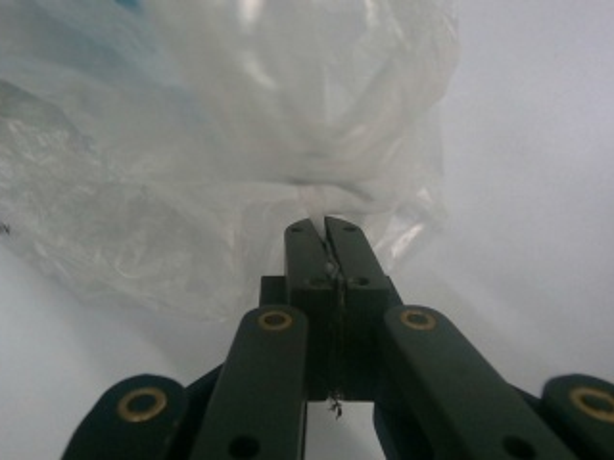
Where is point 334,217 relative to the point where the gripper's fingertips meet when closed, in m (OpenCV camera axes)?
(0.005, -0.010, 0.008)

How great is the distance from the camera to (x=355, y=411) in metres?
0.108

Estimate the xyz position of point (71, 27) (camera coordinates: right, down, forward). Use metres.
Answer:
(-0.093, -0.081, 0.160)

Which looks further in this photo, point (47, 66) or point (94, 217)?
point (47, 66)

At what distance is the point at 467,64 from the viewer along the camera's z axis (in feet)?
0.585

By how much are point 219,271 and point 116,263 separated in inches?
1.21

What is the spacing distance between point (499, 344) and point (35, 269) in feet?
0.459

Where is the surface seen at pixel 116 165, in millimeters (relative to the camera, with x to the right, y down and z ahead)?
(-66, -22, 140)

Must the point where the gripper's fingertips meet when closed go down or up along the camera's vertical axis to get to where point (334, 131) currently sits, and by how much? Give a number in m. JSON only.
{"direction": "up", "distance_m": 0.039}

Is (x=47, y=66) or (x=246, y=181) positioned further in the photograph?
(x=47, y=66)

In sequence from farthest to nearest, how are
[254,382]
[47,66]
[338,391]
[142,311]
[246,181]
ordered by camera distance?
1. [47,66]
2. [246,181]
3. [142,311]
4. [338,391]
5. [254,382]

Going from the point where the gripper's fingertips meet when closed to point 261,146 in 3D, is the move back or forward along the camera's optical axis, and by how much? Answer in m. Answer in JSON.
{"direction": "forward", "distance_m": 0.029}

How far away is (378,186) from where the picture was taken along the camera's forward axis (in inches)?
5.26

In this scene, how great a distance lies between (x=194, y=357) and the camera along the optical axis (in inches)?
4.38

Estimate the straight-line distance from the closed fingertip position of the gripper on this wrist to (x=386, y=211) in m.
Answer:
0.028

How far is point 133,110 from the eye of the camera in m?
0.153

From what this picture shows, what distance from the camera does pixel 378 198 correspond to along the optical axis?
0.130 m

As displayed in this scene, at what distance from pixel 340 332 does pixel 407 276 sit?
5.7 centimetres

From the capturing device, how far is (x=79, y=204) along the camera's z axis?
0.431 ft

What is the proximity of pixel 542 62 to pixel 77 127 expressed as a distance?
18.7cm

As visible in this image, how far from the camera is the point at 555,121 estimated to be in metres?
0.161

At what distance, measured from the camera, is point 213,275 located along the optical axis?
4.51 inches

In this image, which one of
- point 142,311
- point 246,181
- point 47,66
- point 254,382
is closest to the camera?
point 254,382

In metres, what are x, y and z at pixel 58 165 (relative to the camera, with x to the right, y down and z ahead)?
(-0.086, -0.022, 0.139)

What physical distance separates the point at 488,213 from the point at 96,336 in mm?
131
